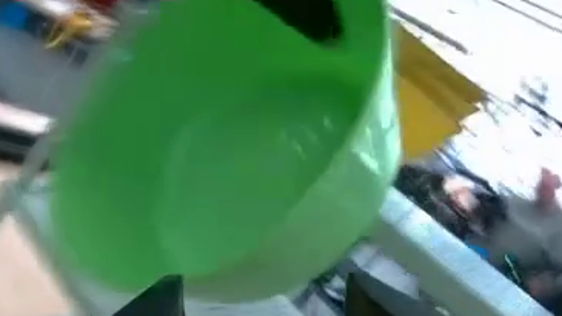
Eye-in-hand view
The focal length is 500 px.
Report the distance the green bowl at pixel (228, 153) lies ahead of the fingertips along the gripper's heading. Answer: The remaining forward travel before the fingers are even with the green bowl at pixel (228, 153) is 89 mm.
